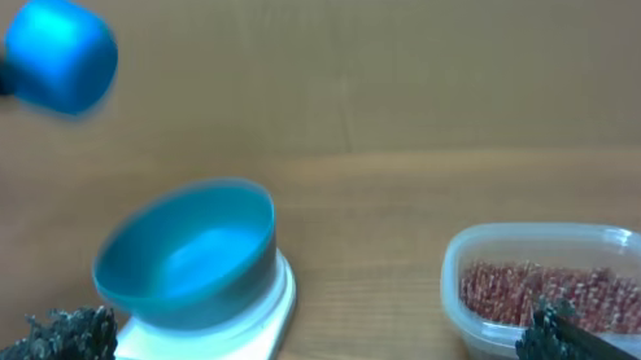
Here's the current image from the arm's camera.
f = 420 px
### Report the point-to-point distance between pixel (306,45) and pixel (417,240). [m]
0.324m

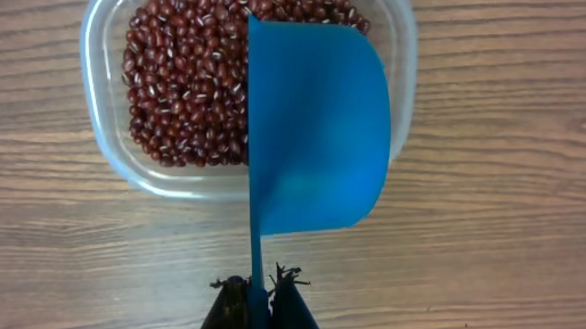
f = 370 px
### Report the point-to-point distance between pixel (505,150) and pixel (353,46). [m]
0.218m

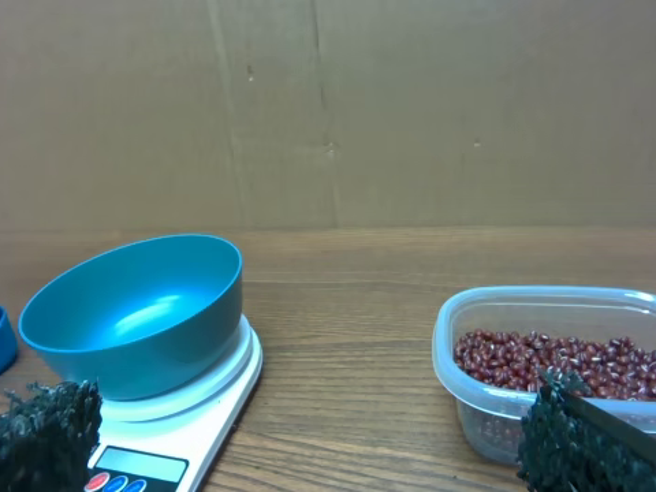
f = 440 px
### Report the point-to-point distance between pixel (637,170) and pixel (485,462). [m]
0.427m

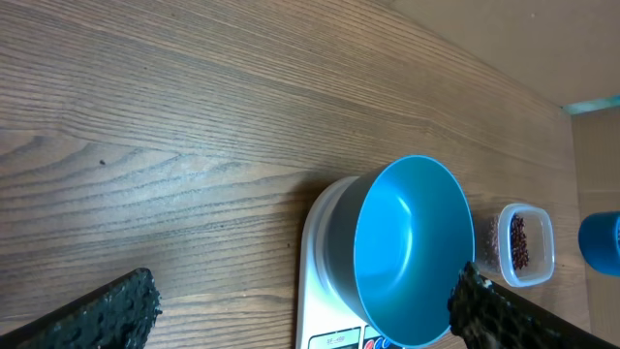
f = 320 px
### Report the point-to-point distance between pixel (413,325) and pixel (589,34). [m]
0.570m

